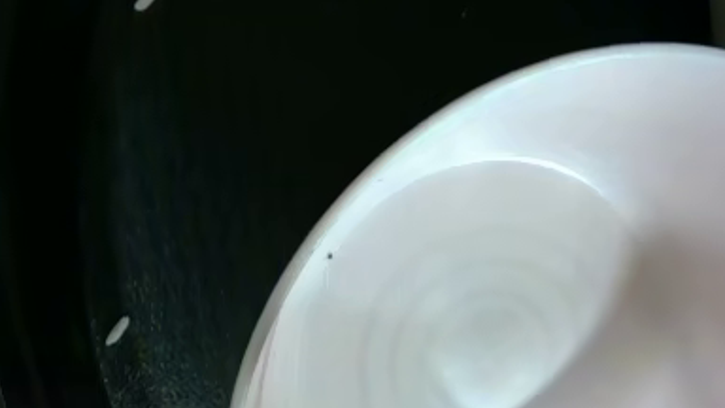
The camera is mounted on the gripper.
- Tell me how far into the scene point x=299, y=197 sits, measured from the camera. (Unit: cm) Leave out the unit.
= 12.5
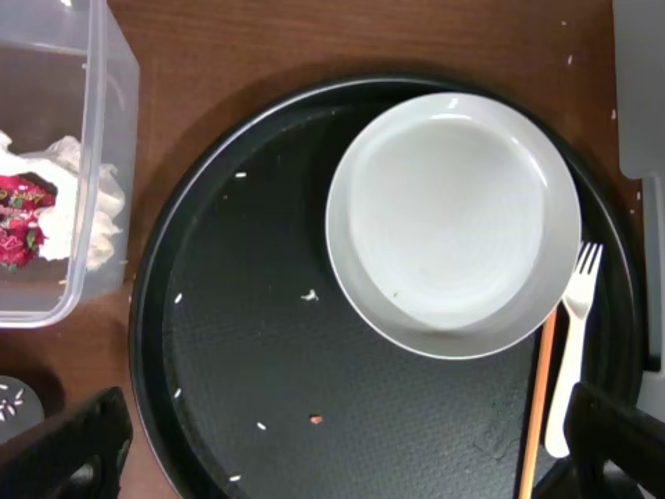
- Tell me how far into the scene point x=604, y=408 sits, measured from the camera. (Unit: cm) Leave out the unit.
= 8.0
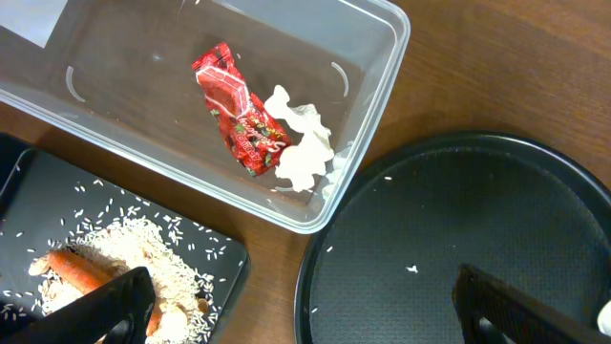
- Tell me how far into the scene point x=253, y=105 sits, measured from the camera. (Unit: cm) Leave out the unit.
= 31.1
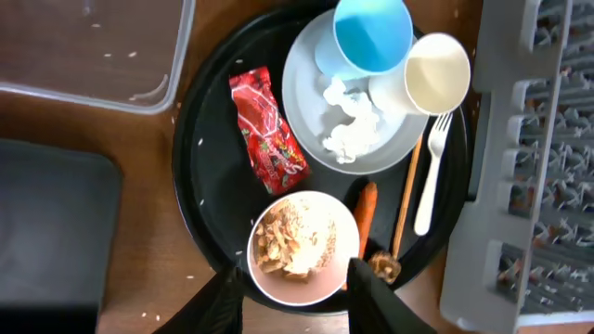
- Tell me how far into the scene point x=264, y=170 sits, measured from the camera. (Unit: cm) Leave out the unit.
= 33.0
